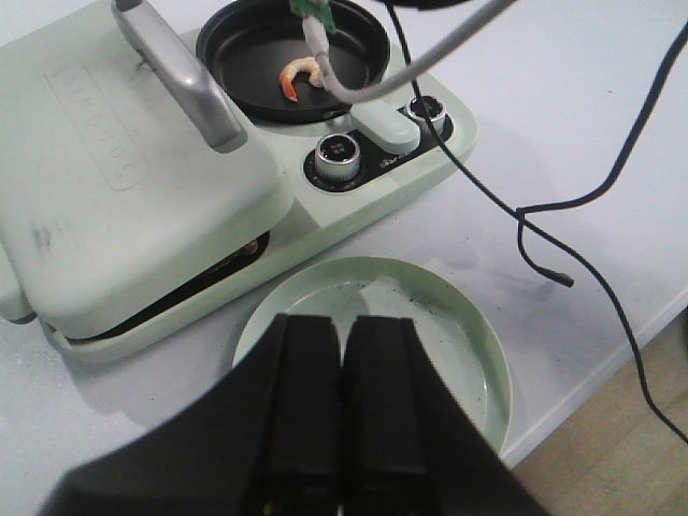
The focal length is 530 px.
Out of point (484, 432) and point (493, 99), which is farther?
point (493, 99)

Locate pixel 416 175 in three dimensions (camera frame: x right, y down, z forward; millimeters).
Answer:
(55, -45, 403)

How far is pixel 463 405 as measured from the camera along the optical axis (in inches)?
13.98

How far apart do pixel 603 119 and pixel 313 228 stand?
13.29 inches

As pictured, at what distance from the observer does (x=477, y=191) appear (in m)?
0.471

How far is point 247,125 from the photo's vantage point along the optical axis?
33.8cm

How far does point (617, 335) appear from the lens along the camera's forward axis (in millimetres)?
395

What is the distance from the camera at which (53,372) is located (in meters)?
0.364

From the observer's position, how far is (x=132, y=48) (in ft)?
1.261

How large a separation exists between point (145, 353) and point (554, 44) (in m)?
0.529

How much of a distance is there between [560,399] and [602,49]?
1.367 feet

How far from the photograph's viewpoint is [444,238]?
0.441 metres

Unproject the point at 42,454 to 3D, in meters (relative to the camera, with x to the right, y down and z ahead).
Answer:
(-0.190, 0.138, 0.334)

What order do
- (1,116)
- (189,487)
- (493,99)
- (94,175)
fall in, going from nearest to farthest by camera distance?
1. (189,487)
2. (94,175)
3. (1,116)
4. (493,99)

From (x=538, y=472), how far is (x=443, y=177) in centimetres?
87.6

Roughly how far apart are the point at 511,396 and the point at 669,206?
0.816 ft

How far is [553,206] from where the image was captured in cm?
46.2

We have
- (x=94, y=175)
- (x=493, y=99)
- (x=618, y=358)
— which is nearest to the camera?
(x=94, y=175)

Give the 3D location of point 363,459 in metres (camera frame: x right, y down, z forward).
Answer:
(0.003, 0.031, 0.072)

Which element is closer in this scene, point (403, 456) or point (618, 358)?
point (403, 456)

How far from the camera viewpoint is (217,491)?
0.061 metres

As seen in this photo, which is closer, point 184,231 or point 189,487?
point 189,487

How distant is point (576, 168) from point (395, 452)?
0.473 meters
